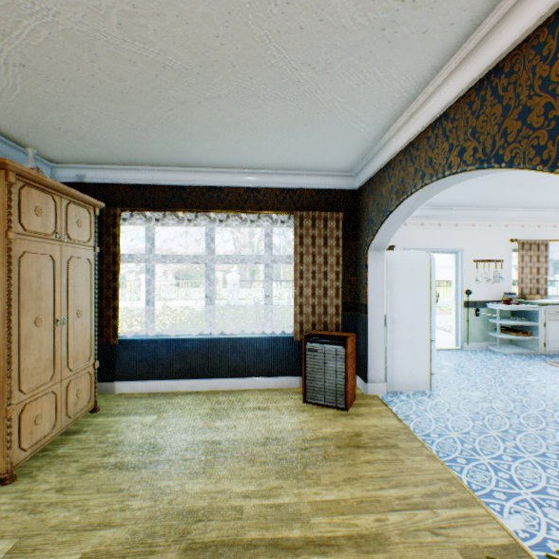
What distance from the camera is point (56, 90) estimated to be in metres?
2.56

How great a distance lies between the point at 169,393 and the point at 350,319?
2.84m

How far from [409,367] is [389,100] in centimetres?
348

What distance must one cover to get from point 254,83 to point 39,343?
2.98 metres

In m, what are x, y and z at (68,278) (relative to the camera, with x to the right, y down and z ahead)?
(-2.22, -0.02, 3.28)

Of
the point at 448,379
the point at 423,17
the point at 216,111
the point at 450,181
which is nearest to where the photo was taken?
the point at 423,17

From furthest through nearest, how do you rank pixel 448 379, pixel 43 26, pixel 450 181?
1. pixel 448 379
2. pixel 450 181
3. pixel 43 26

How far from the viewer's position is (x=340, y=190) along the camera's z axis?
181 inches

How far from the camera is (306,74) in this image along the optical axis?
230 cm

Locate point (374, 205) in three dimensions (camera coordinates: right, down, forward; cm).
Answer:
(124, -96, 392)

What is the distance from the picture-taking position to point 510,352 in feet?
20.2

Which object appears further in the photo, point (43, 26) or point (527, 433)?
point (527, 433)

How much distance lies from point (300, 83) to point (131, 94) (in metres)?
1.43

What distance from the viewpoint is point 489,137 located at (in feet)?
6.28

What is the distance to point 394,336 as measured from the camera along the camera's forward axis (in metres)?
4.37

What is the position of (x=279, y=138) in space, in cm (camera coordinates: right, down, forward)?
(1, -158, 338)

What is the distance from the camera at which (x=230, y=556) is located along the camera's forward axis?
6.02ft

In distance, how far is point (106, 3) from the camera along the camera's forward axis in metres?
1.73

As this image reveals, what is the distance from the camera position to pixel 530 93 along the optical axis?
5.29ft

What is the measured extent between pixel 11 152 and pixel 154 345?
9.48 feet

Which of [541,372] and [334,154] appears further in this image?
[541,372]

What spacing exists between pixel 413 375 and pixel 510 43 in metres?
3.91

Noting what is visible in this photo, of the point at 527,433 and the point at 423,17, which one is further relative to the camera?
the point at 527,433
